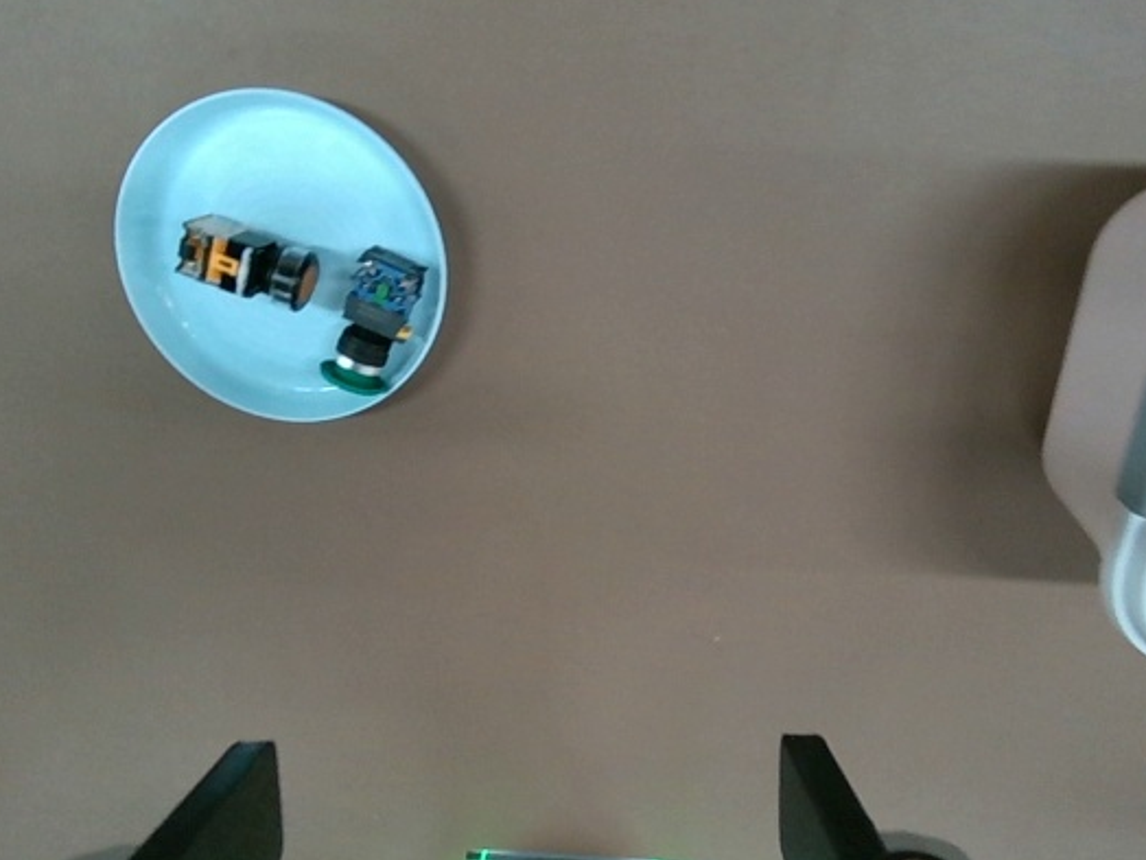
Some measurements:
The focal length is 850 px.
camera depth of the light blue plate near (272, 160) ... 46.3 cm.
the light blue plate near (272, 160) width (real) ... 18.4 cm.
